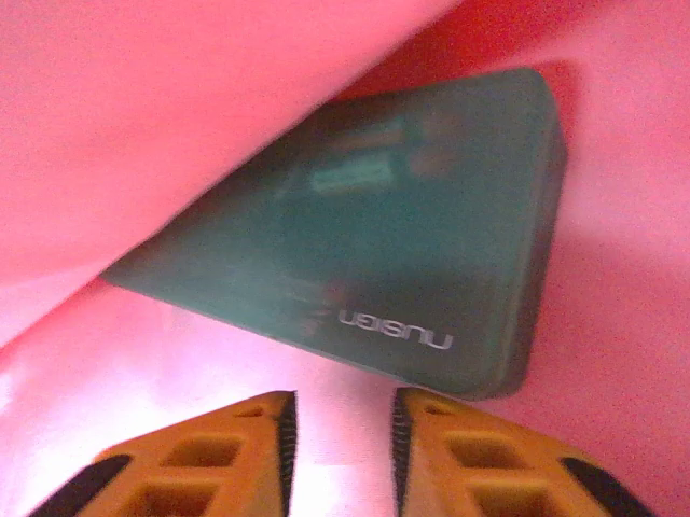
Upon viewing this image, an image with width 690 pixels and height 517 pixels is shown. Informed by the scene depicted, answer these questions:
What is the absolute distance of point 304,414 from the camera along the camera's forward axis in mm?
131

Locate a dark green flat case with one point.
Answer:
[377,247]

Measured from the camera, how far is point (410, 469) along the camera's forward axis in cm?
7.3

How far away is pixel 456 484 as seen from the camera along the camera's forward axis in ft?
0.19

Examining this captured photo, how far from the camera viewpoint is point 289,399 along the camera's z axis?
85 mm

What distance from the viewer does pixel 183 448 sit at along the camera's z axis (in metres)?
0.07

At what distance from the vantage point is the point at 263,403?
8.3 centimetres

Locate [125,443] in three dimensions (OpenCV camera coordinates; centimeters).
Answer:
(-3.5, 3.0, 6.8)

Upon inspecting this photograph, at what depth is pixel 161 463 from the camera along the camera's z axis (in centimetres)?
6.2

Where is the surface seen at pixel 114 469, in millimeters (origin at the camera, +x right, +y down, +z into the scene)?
(-33, 31, 60)

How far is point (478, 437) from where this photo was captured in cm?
7.1

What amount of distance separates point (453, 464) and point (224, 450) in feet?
0.12

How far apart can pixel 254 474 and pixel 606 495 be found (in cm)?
4.7

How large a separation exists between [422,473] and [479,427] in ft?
0.05

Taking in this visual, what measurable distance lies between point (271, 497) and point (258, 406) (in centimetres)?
1.7
